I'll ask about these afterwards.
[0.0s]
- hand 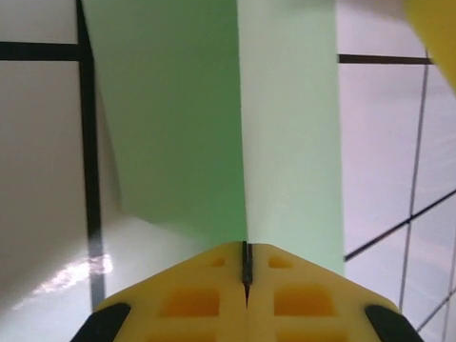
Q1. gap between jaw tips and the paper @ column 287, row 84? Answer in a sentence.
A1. The straight-line distance between the gripper tips and the paper @ column 287, row 84 is 2.8 inches.

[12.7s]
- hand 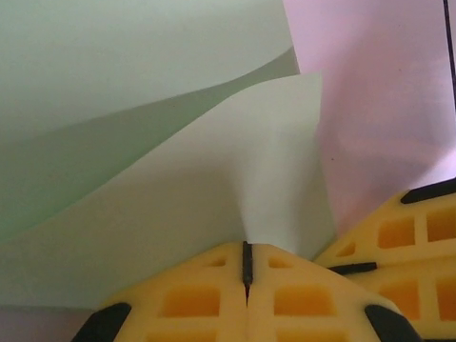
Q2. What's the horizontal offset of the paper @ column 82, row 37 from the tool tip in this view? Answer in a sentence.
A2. The sideways correction needed to align the end effector with the paper @ column 82, row 37 is 1.2 inches to the left.

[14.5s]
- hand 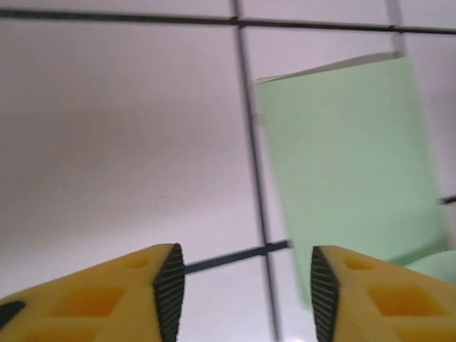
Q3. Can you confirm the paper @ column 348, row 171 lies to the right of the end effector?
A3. Yes.

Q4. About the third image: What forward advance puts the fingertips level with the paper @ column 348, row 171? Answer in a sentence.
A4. Along the gripper's pointing direction, the paper @ column 348, row 171 lies ahead of the fingertips by 3.5 inches.

